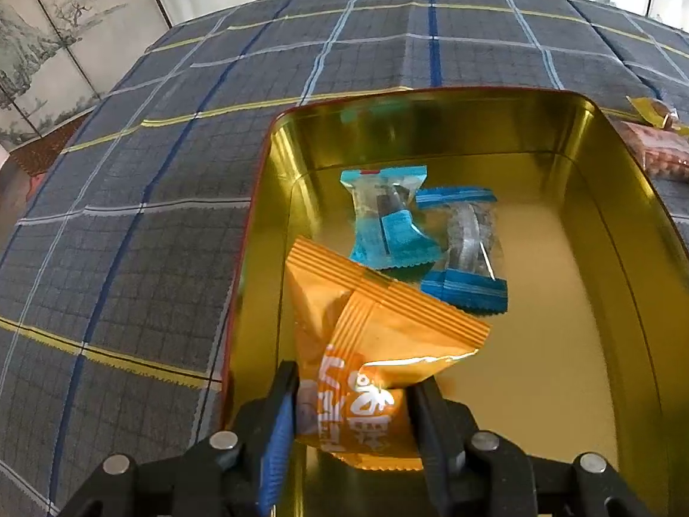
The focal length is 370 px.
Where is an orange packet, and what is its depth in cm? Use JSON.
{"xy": [367, 336], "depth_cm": 9.7}
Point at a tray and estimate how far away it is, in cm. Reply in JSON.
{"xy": [603, 355], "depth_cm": 13.7}
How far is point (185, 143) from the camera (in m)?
0.265
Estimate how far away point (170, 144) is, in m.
0.270
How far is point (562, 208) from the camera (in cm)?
17.9
